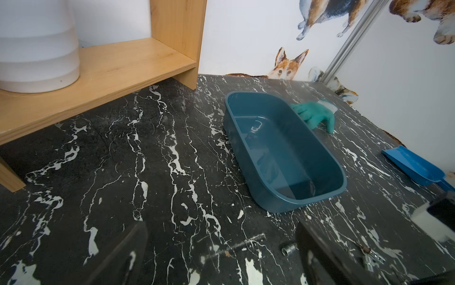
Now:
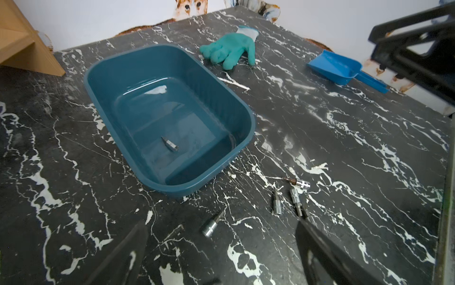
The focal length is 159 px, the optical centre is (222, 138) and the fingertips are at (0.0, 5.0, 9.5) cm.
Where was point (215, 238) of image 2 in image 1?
[291, 261]
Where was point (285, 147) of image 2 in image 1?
[358, 215]
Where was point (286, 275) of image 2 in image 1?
out of view
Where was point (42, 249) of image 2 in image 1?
[171, 199]
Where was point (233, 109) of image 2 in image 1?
[322, 162]
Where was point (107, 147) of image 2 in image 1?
[216, 149]
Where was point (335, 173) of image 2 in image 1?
[411, 265]
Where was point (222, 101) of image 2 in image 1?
[312, 151]
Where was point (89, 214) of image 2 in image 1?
[201, 190]
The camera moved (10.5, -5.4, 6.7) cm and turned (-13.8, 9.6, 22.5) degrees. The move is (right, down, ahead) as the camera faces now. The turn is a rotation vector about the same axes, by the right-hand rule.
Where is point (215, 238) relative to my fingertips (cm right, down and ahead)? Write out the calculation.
Same point in image 1: (291, 261)
Lens distortion: small
With the camera's turn undone = (291, 261) rotated by (13.8, -9.6, -22.5) degrees = (283, 180)
Shift in x = 283 - 215 = 68 px
Pixels from centre = 283 - 222 = 61 px
Depth = (focal length × move right - pixels from centre × move ahead) / shift = (159 × 10.5 - 61 × 6.7) / 68 = (1669.5 - 408.7) / 68 = 1260.8 / 68 = 18.5 cm
Right of the camera ≈ -0.8 cm
Down from the camera ≈ 10.8 cm
Offset = (right, down, depth) - fingertips = (-0.8, 10.8, 18.5) - (0.0, 5.0, 9.5) = (-0.8, 5.8, 9.0) cm
Between the fingers? no
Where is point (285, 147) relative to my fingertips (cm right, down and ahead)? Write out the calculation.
Same point in image 1: (358, 215)
Lens distortion: small
With the camera's turn undone = (358, 215) rotated by (13.8, -9.6, -22.5) degrees = (322, 124)
Shift in x = 322 - 285 = 37 px
Pixels from centre = 322 - 222 = 100 px
Depth = (focal length × move right - pixels from centre × move ahead) / shift = (159 × 10.5 - 100 × 6.7) / 37 = (1669.5 - 670) / 37 = 999.5 / 37 = 27.0 cm
Right of the camera ≈ 10.7 cm
Down from the camera ≈ 1.3 cm
Offset = (right, down, depth) - fingertips = (10.7, 1.3, 27.0) - (0.0, 5.0, 9.5) = (10.7, -3.7, 17.5) cm
Between the fingers? no
